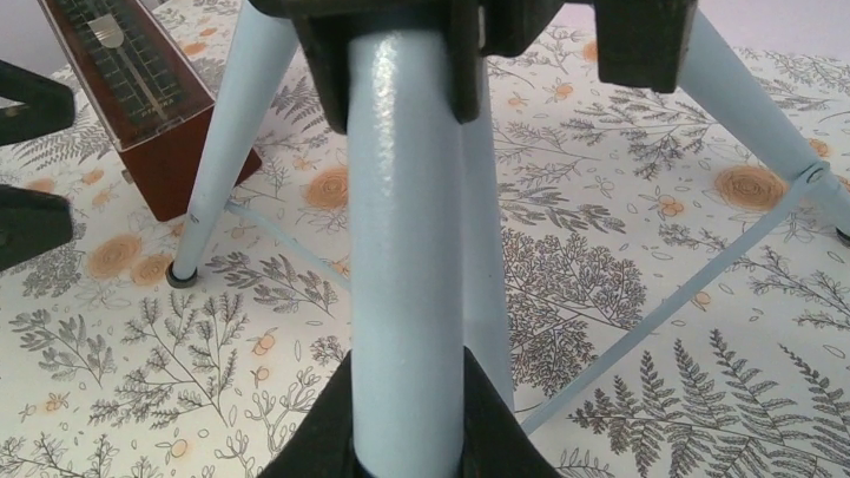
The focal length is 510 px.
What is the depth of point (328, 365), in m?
0.28
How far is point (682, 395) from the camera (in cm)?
24.0
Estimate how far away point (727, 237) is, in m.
0.29
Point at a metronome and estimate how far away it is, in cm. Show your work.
Pixel: (144, 87)
Endpoints: (79, 79), (165, 33)
Size in pixels = √((165 − 79)² + (79 − 33)²) = 98 px
Physical size ≈ 6.3 cm
Distance from the camera = focal length × physical size / size in pixels = 510 × 6.3 / 98 = 32.8 cm
